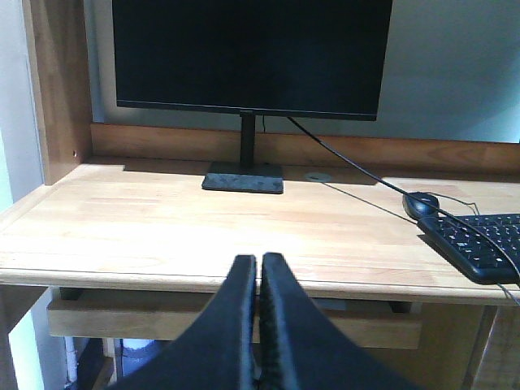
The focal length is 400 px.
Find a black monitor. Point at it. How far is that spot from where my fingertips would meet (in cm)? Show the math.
Where the fingertips would meet: at (260, 282), depth ≈ 12.0 cm
Black monitor: at (248, 52), depth ≈ 78.7 cm
Forward = object depth − fingertip depth = 78.7 − 12.0 = 66.7 cm
Right of the fingertips ≈ -2.3 cm
Down from the fingertips ≈ -28.3 cm
Total distance = √(forward² + right² + down²) = √(66.7² + (-2.3)² + (-28.3)²) = 72.5 cm
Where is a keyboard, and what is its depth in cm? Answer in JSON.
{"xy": [479, 244], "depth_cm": 61.2}
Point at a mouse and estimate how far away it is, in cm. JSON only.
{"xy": [418, 205], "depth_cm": 75.6}
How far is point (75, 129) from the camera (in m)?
0.883
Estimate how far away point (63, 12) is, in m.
0.791
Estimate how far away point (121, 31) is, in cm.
76.7
